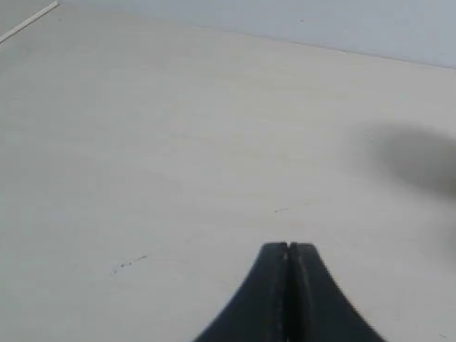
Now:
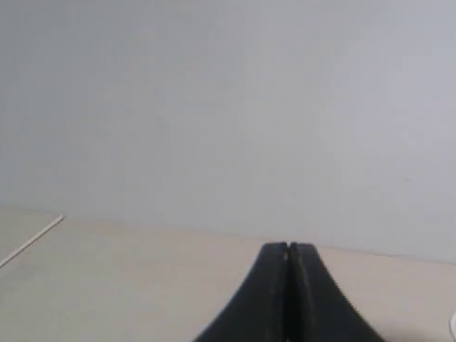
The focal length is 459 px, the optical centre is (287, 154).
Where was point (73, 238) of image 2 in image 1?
[72, 24]
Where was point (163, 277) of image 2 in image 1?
[173, 66]
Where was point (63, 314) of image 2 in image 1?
[68, 93]
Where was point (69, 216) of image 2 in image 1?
[65, 1]
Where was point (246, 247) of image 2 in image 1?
[260, 44]
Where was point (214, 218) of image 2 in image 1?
[225, 10]
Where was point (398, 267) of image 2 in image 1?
[422, 71]
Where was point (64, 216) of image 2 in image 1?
[59, 1]
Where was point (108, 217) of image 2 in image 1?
[108, 4]
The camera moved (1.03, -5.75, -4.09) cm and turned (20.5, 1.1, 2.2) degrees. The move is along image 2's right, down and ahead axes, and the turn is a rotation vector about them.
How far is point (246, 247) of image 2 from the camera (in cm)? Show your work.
Match in image 1: (260, 44)
Lens distortion: small
Without the rotation = (260, 44) rotated by (-20.5, -1.1, -2.2) degrees = (251, 212)
Disparity in y = 212 - 247 = -35 px
Pixels from centre = 212 - 154 = 58 px
Depth = (focal length * move down - pixels from centre * move ahead) / disparity = (459 * (-5.75) - 58 * (-4.09)) / (-35) = (-2639.25 - (-237.22)) / (-35) = -2402.03 / (-35) = 68.6 cm
